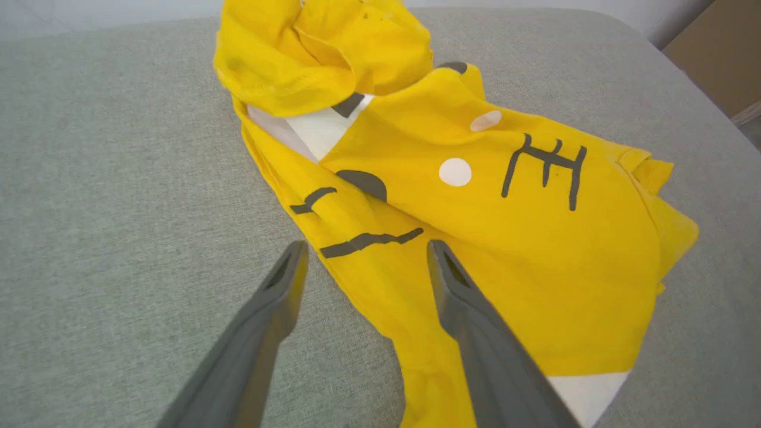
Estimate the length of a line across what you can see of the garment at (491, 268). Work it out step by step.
Physical size ~ 24.4 cm
Opposite edges: (241, 120), (636, 354)
Size in pixels = sqrt((636 - 241)**2 + (354 - 120)**2) = 459 px
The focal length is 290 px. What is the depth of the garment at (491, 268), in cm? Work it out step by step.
Distance from the camera = focal length * physical size / size in pixels = 290 * 24.4 / 459 = 15.4 cm
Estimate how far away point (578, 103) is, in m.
0.287
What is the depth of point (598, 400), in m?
0.129
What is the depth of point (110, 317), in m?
0.127
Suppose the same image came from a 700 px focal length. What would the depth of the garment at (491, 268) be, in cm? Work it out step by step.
Distance from the camera = focal length * physical size / size in pixels = 700 * 24.4 / 459 = 37.2 cm
